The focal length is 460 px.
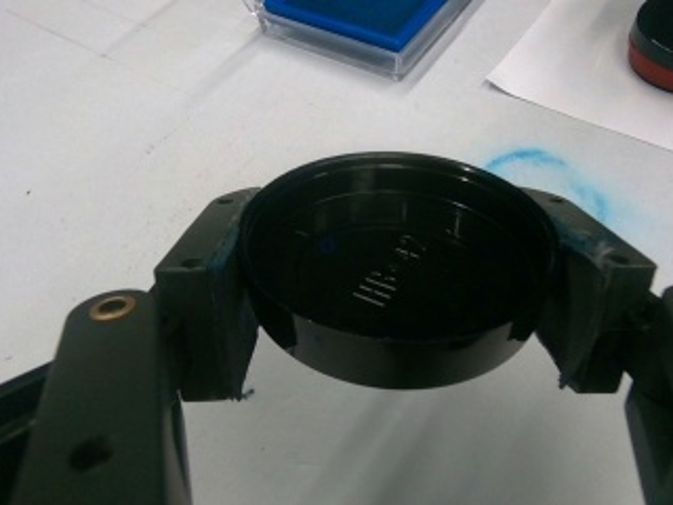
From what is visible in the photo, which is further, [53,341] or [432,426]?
[53,341]

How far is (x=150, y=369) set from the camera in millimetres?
62

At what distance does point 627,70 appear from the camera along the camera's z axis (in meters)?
0.189

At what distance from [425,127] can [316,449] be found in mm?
132

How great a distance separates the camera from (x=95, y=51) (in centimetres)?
26.0

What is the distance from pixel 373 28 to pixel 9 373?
199 millimetres

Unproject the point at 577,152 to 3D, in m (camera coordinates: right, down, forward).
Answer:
(0.094, -0.039, 0.172)

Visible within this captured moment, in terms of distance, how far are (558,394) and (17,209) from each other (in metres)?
0.225

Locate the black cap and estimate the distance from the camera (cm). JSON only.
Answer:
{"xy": [400, 278], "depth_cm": 9.6}

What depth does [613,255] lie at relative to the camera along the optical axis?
74 mm

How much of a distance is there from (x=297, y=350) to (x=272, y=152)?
136mm

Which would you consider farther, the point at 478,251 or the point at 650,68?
the point at 650,68

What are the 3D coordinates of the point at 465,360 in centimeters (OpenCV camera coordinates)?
(2.0, 1.7, 7.0)

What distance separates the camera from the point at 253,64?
0.761 feet

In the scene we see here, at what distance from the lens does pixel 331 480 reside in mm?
128

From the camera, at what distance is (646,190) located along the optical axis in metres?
0.158

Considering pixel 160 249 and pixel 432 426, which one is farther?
pixel 160 249

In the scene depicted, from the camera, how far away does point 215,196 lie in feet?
0.622
